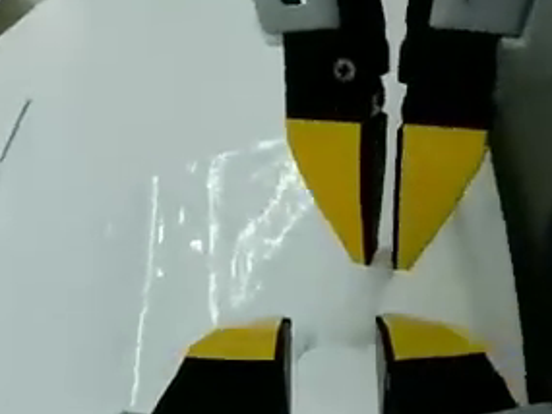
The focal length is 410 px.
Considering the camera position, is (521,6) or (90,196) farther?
(90,196)

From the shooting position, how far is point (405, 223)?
4.32 inches

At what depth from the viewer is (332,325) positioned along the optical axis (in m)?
0.200

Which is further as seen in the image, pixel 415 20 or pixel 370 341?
pixel 370 341

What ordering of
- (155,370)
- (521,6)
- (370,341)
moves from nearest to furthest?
(521,6)
(370,341)
(155,370)

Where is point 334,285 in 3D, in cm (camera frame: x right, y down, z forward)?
(2.9, 4.1, 20.8)

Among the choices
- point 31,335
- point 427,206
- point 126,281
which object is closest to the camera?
point 427,206

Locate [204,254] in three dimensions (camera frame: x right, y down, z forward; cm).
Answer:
(-4.5, 3.1, 25.7)

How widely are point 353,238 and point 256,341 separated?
43mm

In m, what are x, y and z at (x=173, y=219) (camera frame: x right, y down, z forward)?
(-0.072, 0.010, 0.282)

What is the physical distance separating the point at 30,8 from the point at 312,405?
11.471 ft

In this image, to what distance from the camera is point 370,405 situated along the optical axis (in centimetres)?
17.4

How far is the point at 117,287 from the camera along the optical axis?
28.2cm

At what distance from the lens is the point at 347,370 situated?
186 millimetres

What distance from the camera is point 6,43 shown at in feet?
2.916

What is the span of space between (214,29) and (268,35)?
0.980 feet

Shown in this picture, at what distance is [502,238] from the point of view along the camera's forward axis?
17.5 centimetres

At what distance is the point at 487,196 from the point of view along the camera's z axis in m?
0.186

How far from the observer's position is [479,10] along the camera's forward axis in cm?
7.7

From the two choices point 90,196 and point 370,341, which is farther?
point 90,196

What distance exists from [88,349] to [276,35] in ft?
0.878

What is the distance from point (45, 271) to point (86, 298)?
77 mm

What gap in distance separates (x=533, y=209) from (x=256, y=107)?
19.8cm
